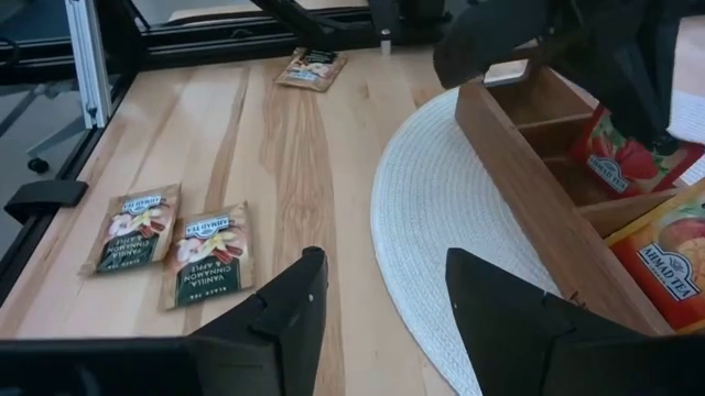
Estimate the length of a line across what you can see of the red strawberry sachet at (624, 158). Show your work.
Actual size ~ 7.0 cm
Opposite edges: (578, 140), (676, 178)
Size in pixels = sqrt((676 - 578)**2 + (178 - 140)**2) = 105 px
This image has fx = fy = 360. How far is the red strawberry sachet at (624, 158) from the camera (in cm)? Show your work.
Distance from the camera = focal length * actual size / size in pixels = 360 * 7.0 / 105 = 24.0 cm
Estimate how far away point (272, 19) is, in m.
0.47
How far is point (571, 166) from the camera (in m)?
0.28
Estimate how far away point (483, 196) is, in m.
0.28
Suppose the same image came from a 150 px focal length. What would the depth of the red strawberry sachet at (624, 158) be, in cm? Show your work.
Distance from the camera = focal length * actual size / size in pixels = 150 * 7.0 / 105 = 10.0 cm
